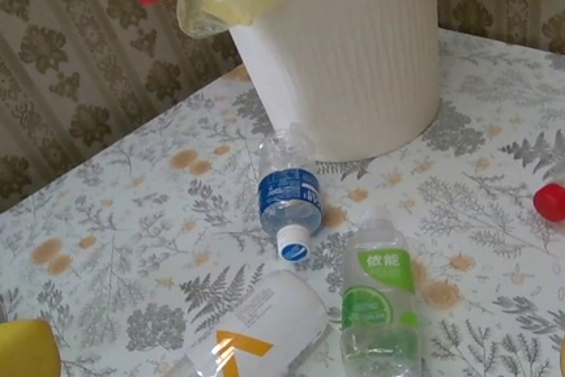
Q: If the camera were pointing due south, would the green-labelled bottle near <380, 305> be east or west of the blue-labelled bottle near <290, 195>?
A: west
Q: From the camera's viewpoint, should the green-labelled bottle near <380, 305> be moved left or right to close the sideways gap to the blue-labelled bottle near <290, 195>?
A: left
